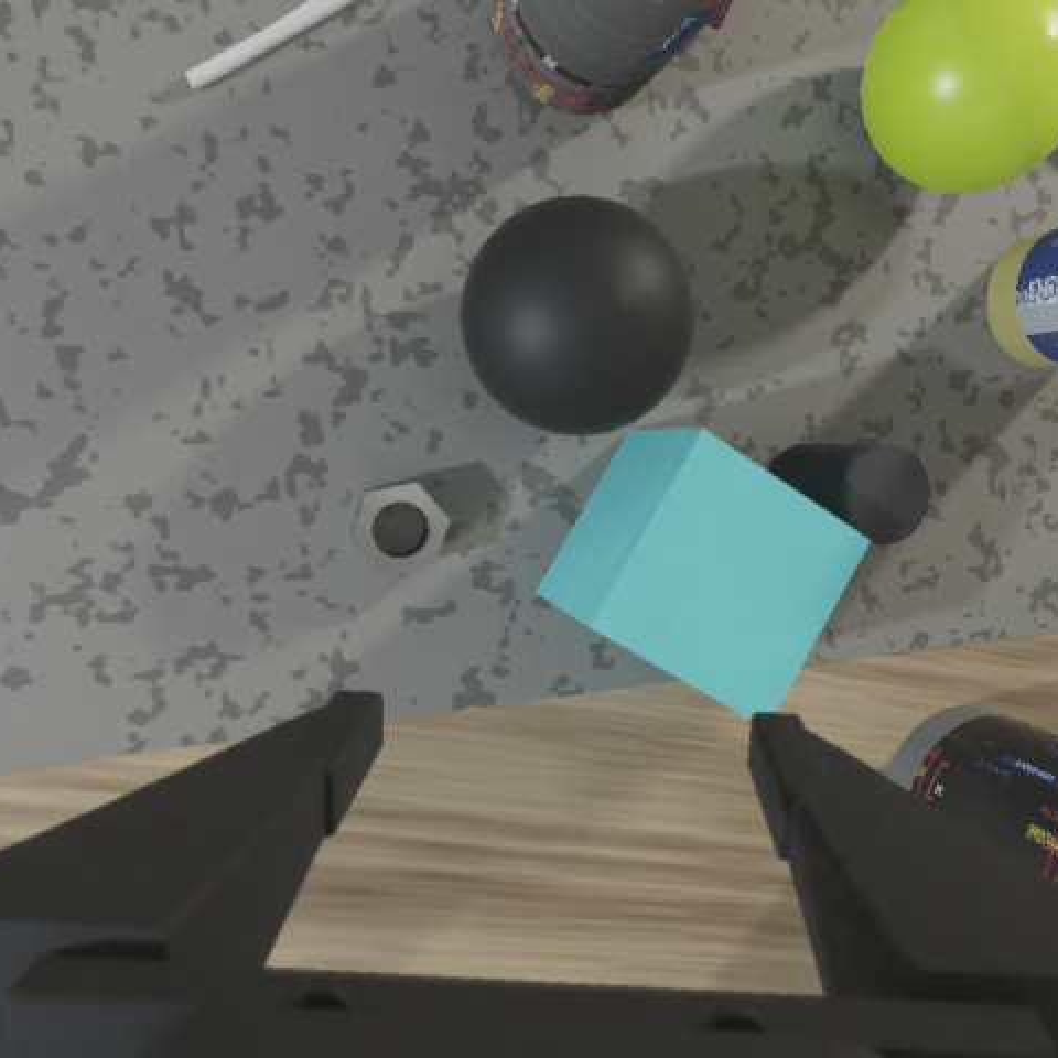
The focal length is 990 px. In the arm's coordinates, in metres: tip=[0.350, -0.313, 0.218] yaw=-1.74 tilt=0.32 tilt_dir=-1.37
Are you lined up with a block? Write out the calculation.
Block: pixel (704, 565)
Going straight down, the gripper lands at: (439, 593)
Offset right in the image ≈ 0.063 m
Offset up in the image ≈ 0.018 m
Image right, in the arm's axes = (cos(yaw), sin(yaw)) = (cos(-1.74), sin(-1.74)) = (-0.168, -0.986)
Image up, in the arm's axes = (-sin(yaw), cos(yaw)) = (0.986, -0.168)
Move = offset right * image right + offset up * image up = 0.063 * (-0.168, -0.986) + 0.018 * (0.986, -0.168) = (0.007, -0.065) m
Goal = tip + move = (0.350, -0.313) + (0.007, -0.065) = (0.357, -0.378) m
Length of the move = sqrt(0.007^2 + (-0.065)^2) = 0.065 m
Lined up (within 0.02 m)? 0.065 >= 0.02, so no
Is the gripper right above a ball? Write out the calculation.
Ball: pixel (578, 316)
Going straight down, the gripper lands at: (439, 593)
Offset right in the image ≈ 0.023 m
Offset up in the image ≈ 0.081 m
Image right, in the arm's axes = (cos(yaw), sin(yaw)) = (cos(-1.74), sin(-1.74)) = (-0.168, -0.986)
Image up, in the arm's axes = (-sin(yaw), cos(yaw)) = (0.986, -0.168)
Move = offset right * image right + offset up * image up = 0.023 * (-0.168, -0.986) + 0.081 * (0.986, -0.168) = (0.076, -0.036) m
Goal = tip + move = (0.350, -0.313) + (0.076, -0.036) = (0.426, -0.349) m
Length of the move = sqrt(0.076^2 + (-0.036)^2) = 0.084 m
Lined up (within 0.02 m)? 0.084 >= 0.02, so no
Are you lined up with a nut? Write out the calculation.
Nut: pixel (422, 549)
Going straight down, the gripper lands at: (439, 593)
Offset right in the image ≈ -0.008 m
Offset up in the image ≈ 0.015 m
Image right, in the arm's axes = (cos(yaw), sin(yaw)) = (cos(-1.74), sin(-1.74)) = (-0.168, -0.986)
Image up, in the arm's axes = (-sin(yaw), cos(yaw)) = (0.986, -0.168)
Move = offset right * image right + offset up * image up = -0.008 * (-0.168, -0.986) + 0.015 * (0.986, -0.168) = (0.016, 0.005) m
Goal = tip + move = (0.350, -0.313) + (0.016, 0.005) = (0.366, -0.308) m
Length of the move = sqrt(0.016^2 + 0.005^2) = 0.017 m
Lined up (within 0.02 m)? 0.017 < 0.02, so yes
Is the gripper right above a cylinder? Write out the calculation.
Cylinder: pixel (860, 486)
Going straight down, the gripper lands at: (439, 593)
Offset right in the image ≈ 0.115 m
Offset up in the image ≈ 0.041 m
Image right, in the arm's axes = (cos(yaw), sin(yaw)) = (cos(-1.74), sin(-1.74)) = (-0.168, -0.986)
Image up, in the arm's axes = (-sin(yaw), cos(yaw)) = (0.986, -0.168)
Move = offset right * image right + offset up * image up = 0.115 * (-0.168, -0.986) + 0.041 * (0.986, -0.168) = (0.021, -0.120) m
Goal = tip + move = (0.350, -0.313) + (0.021, -0.120) = (0.371, -0.433) m
Length of the move = sqrt(0.021^2 + (-0.120)^2) = 0.122 m
Lined up (within 0.02 m)? 0.122 >= 0.02, so no
